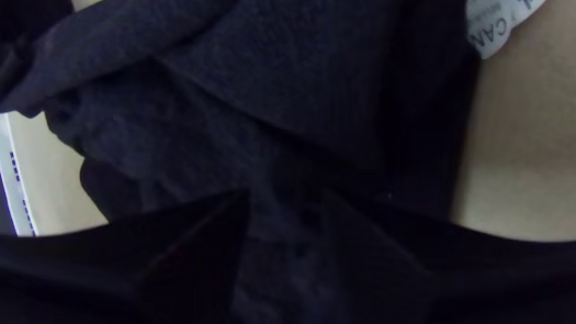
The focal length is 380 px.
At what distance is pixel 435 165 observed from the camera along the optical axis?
10.5 cm

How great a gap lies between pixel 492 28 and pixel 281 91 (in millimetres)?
63

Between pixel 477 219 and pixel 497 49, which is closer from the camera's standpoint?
pixel 497 49

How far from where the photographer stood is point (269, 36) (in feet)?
0.321

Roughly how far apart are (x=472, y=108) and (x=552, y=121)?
0.084 ft

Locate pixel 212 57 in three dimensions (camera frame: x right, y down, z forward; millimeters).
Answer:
(-23, -31, 109)

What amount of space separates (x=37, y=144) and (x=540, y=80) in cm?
51.7

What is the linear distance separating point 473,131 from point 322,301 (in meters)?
0.087

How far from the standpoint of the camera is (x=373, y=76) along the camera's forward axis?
0.091 m

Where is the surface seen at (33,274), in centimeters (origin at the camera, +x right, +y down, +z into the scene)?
(-3.1, 1.5, 3.7)

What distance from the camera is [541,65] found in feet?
0.285

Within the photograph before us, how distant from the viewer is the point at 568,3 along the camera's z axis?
0.249 feet

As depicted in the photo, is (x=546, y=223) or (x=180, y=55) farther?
(x=180, y=55)

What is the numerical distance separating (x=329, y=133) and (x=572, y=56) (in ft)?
0.242

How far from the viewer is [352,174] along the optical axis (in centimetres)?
11.6

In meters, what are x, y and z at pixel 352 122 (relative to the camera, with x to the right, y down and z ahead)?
(0.017, -0.010, 0.098)

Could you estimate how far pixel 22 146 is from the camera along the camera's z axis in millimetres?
497

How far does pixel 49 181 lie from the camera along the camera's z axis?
412mm

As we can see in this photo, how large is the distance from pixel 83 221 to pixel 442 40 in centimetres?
37.4

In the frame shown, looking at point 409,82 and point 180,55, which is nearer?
point 409,82

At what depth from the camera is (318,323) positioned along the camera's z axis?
148mm
